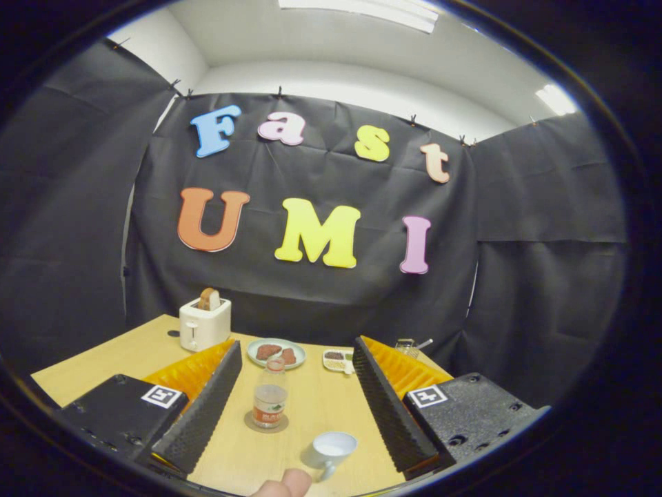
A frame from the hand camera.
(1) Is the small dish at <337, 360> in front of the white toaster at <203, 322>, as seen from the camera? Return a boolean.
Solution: False
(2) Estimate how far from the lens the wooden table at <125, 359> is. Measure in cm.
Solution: 33.1 cm
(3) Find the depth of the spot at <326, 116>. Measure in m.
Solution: 1.006 m
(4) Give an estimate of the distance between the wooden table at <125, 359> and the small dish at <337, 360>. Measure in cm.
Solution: 66.3 cm
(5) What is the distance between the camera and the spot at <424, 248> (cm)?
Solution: 103.7 cm
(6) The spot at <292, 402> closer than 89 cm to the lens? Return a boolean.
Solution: True
